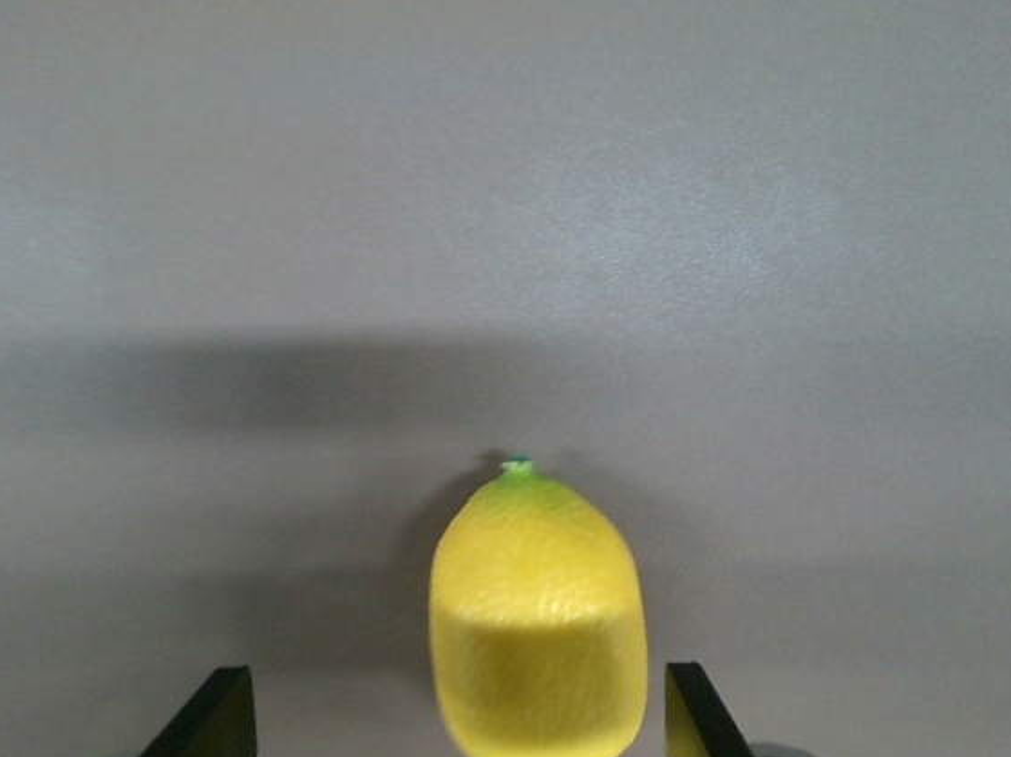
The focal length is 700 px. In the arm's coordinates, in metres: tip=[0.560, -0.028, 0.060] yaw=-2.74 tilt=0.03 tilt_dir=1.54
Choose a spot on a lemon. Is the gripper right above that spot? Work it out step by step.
Lemon: pixel (536, 607)
Spot straight below the gripper: (463, 651)
Gap right in the image ≈ 0.019 m
Gap up in the image ≈ 0.011 m
Image right, in the arm's axes = (cos(yaw), sin(yaw)) = (cos(-2.74), sin(-2.74)) = (-0.920, -0.391)
Image up, in the arm's axes = (-sin(yaw), cos(yaw)) = (0.391, -0.920)
Move = gap right × image right + gap up × image up = 0.019 × (-0.920, -0.391) + 0.011 × (0.391, -0.920) = (-0.013, -0.018) m
New position = tip + move = (0.560, -0.028) + (-0.013, -0.018) = (0.547, -0.046) m
Length of the move = √((-0.013)² + (-0.018)²) = 0.022 m
Lined up (within 0.02 m)? 0.022 ≥ 0.02, so no
